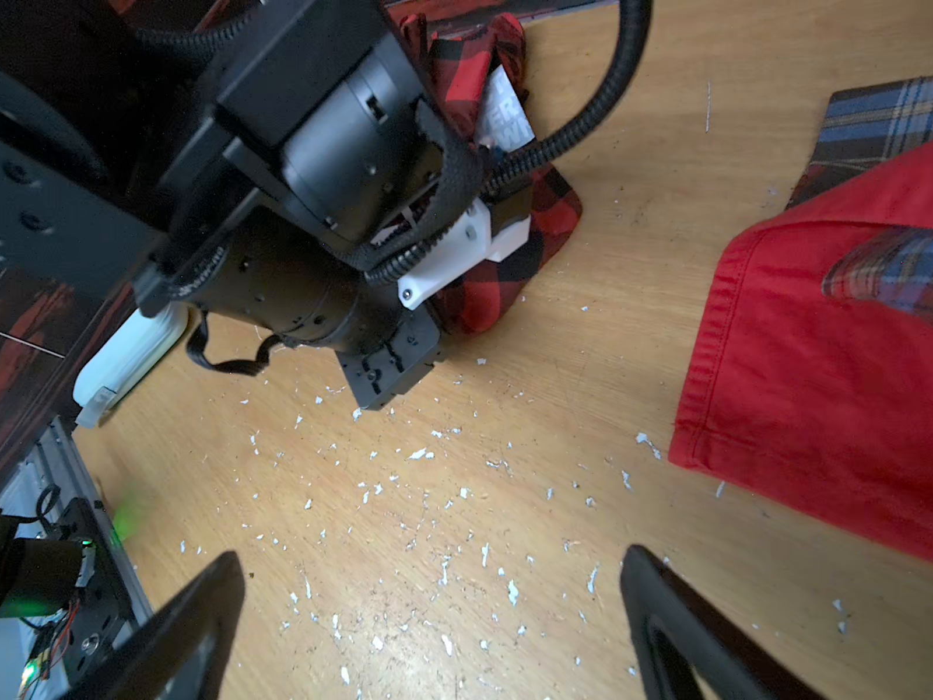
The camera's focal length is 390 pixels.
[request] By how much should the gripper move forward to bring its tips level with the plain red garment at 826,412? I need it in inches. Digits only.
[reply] 3.7
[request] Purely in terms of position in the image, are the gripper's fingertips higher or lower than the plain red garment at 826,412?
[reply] lower
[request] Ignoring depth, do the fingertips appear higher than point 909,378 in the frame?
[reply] no
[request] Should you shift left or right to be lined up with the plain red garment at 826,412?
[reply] right
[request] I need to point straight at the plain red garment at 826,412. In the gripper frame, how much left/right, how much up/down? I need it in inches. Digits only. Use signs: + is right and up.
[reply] 7.9, -1.1
